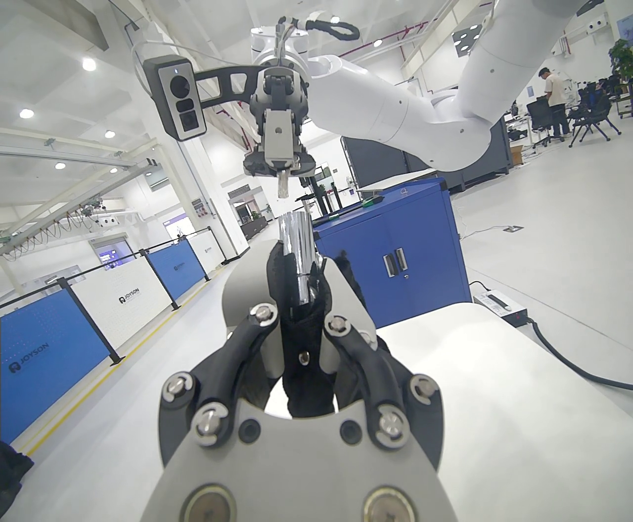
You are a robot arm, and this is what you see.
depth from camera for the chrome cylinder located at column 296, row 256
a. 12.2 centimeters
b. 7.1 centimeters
a. 12.2 centimeters
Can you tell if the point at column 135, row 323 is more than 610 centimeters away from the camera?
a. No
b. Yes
a. No
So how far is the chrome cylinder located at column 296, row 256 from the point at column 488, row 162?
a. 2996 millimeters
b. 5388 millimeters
b. 5388 millimeters
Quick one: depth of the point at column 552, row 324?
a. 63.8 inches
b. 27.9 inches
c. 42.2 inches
c. 42.2 inches
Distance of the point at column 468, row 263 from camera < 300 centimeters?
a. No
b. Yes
b. Yes
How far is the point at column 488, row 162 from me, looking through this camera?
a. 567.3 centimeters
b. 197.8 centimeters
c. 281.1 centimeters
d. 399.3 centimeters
d. 399.3 centimeters
